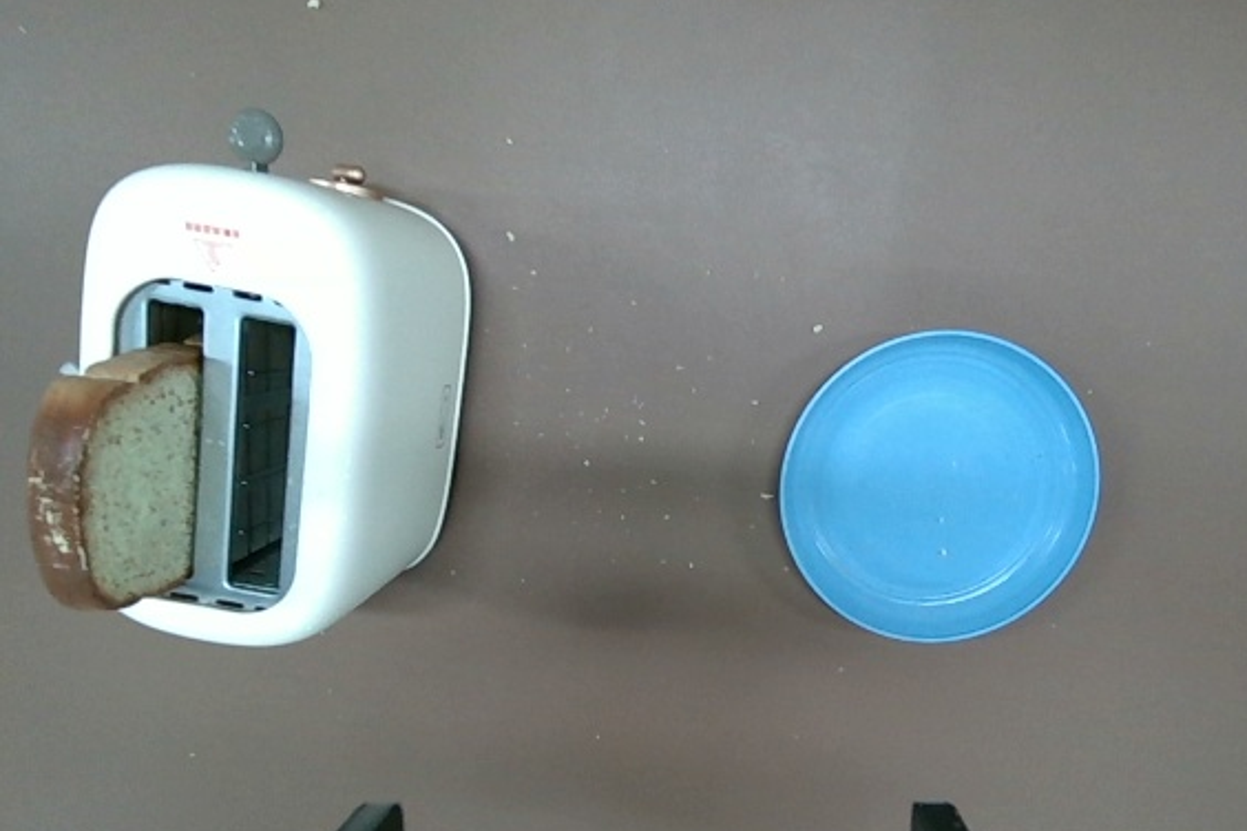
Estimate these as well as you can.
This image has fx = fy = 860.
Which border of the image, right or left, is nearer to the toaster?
left
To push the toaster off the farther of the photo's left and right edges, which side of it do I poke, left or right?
left
